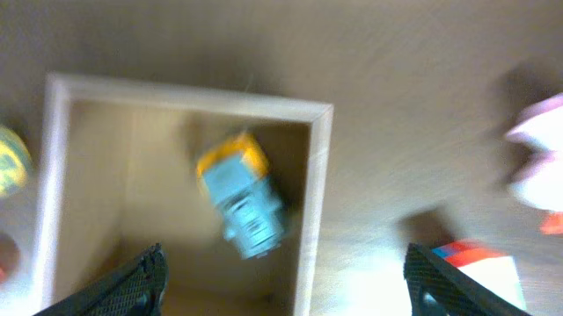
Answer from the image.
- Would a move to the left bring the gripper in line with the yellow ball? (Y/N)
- Y
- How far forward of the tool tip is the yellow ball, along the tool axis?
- around 0.166 m
